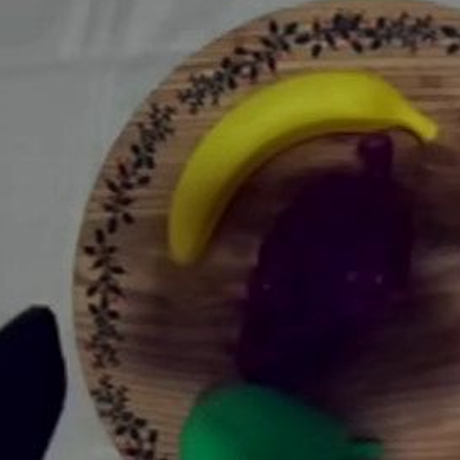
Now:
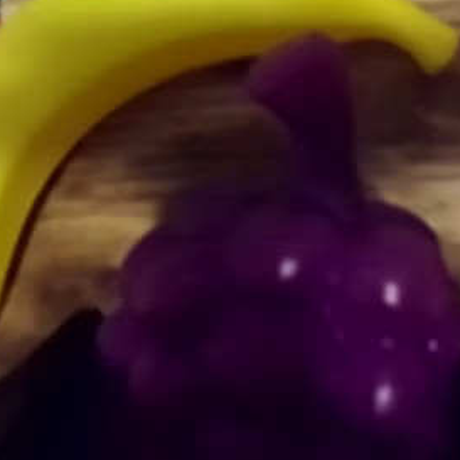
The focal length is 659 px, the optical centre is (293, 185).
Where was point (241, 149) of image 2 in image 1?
[336, 175]
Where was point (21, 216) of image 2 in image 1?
[228, 197]
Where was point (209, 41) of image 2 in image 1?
[326, 123]
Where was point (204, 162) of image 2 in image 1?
[318, 181]
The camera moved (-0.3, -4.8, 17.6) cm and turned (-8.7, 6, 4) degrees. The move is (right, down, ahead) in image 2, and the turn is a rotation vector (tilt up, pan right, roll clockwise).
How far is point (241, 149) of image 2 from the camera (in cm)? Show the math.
Match in image 1: (336, 175)
Lens distortion: small
With the camera's turn undone = (336, 175) rotated by (8.7, -6, -4) degrees = (263, 73)
Shift in y = 73 - 149 = -76 px
Pixels from centre = 73 - 185 = -112 px
Depth = (focal length * move down - pixels from centre * move ahead) / shift = (659 * (-4.8) - (-112) * 17.6) / (-76) = (-3163.2 - (-1971.2)) / (-76) = -1192 / (-76) = 15.7 cm
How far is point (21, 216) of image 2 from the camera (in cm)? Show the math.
Match in image 1: (228, 197)
Lens distortion: too large to triangulate
Estimated depth ≈ 14.9 cm
